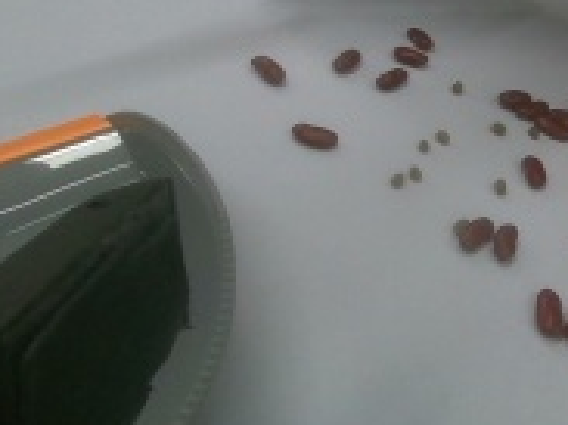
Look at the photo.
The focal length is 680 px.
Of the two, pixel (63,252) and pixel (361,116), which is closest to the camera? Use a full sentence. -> Looking at pixel (63,252) and pixel (361,116), what sits nearer the lens is pixel (63,252).
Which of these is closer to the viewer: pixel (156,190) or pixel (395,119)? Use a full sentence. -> Comparing how far pixel (156,190) and pixel (395,119) are from the camera, the nearer is pixel (156,190).
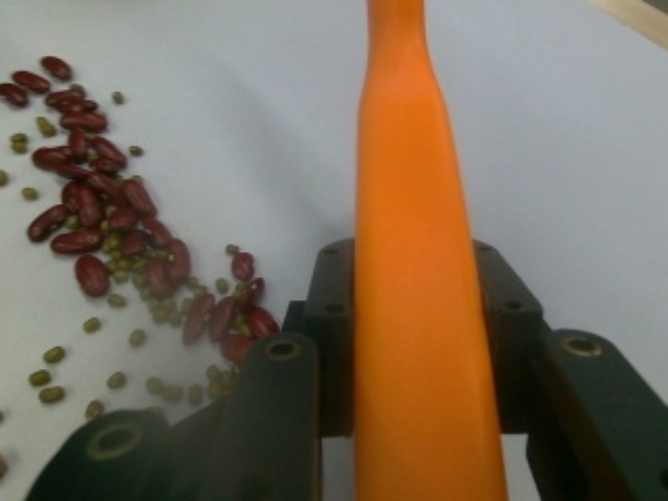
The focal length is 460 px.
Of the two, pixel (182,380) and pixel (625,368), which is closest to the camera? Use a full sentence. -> Looking at pixel (182,380) and pixel (625,368), what sits nearer the lens is pixel (625,368).
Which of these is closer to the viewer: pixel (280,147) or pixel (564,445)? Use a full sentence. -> Comparing how far pixel (280,147) and pixel (564,445) are from the camera, the nearer is pixel (564,445).
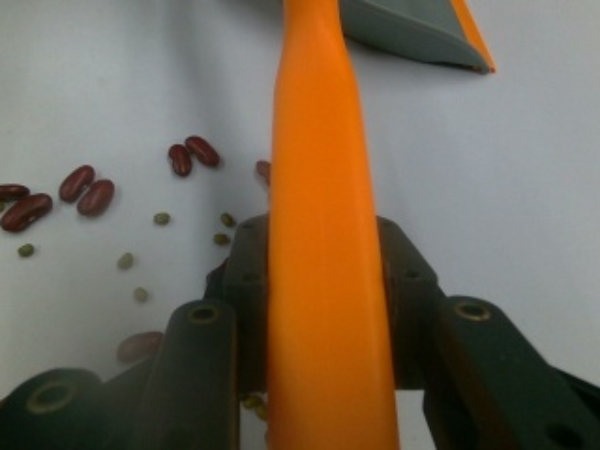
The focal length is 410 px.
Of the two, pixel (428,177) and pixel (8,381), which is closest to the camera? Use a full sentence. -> Looking at pixel (428,177) and pixel (8,381), what sits nearer the lens is pixel (8,381).
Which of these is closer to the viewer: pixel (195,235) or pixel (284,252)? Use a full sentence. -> Comparing how far pixel (195,235) and pixel (284,252) are from the camera, the nearer is pixel (284,252).
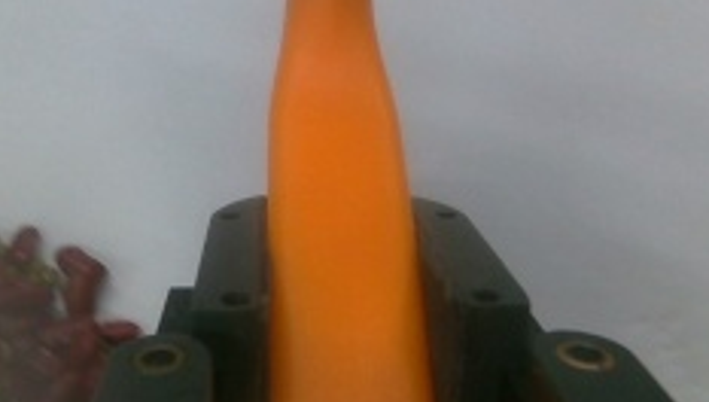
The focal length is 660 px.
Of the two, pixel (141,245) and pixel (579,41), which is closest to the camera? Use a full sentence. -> Looking at pixel (141,245) and pixel (579,41), what sits nearer the lens is pixel (141,245).
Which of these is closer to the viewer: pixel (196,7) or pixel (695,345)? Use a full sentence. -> Comparing how far pixel (196,7) and pixel (695,345) are from the camera, the nearer is pixel (695,345).
